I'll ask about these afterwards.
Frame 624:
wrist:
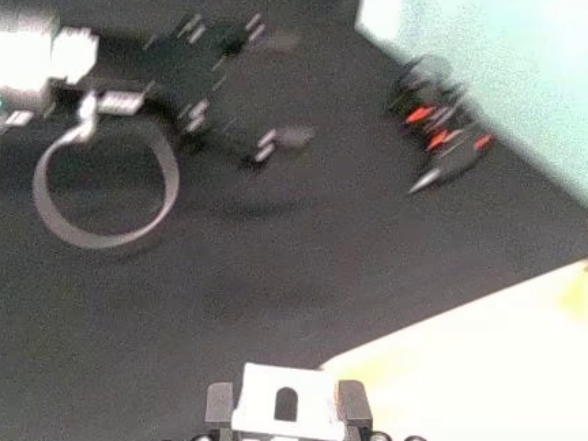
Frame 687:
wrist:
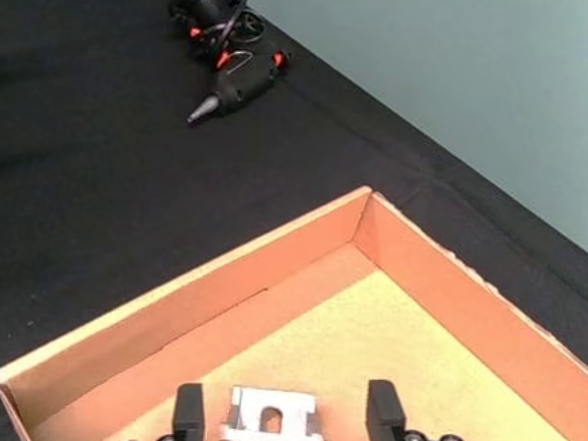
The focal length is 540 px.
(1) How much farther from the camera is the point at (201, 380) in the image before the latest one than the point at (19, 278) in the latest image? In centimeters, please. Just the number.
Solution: 4.2
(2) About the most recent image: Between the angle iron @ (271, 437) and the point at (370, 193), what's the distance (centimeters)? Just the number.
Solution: 14.8
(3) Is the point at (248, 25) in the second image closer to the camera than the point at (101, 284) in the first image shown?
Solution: No
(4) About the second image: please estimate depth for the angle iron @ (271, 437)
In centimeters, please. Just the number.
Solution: 19.1
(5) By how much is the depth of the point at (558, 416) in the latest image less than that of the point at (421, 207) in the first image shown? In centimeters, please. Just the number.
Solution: 18.4
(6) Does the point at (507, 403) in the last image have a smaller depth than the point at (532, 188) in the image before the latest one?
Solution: Yes
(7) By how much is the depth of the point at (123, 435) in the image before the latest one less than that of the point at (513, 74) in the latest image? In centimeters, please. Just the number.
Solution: 37.3
